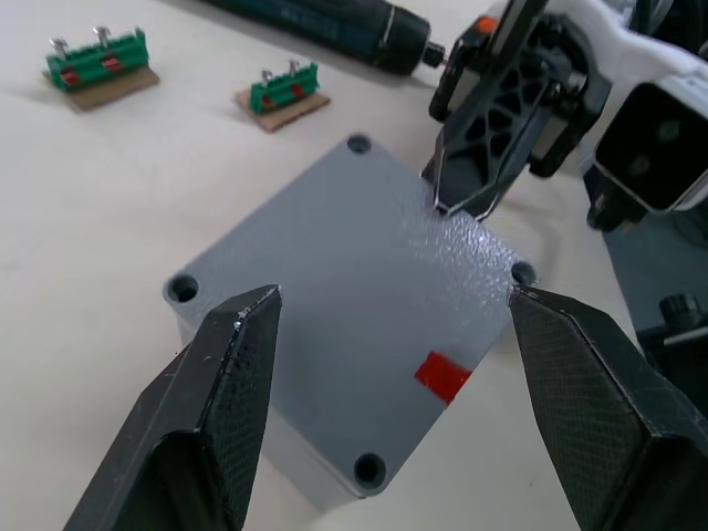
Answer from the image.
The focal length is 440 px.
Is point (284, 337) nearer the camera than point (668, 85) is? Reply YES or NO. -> YES
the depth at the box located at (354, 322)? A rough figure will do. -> Maybe 4 inches.
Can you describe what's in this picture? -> A gripper's black fingers are on either side of a grey box on a white table, with another robot gripper, a dark cylindrical tool and two small green parts nearby.
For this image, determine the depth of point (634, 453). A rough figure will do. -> It's about 2 inches away.
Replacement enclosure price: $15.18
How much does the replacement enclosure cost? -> $15.18
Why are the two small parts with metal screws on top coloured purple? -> They aren't purple; those two small parts are green.
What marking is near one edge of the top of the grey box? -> A red patch
